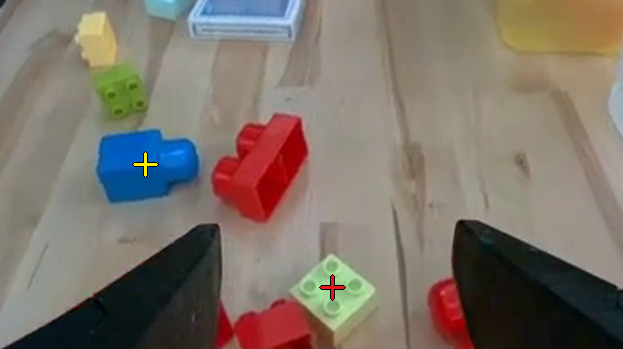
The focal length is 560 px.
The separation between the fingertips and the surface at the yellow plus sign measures 25.2 centimeters.
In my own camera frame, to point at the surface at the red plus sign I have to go down.
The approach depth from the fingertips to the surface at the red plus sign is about 14.5 centimeters.
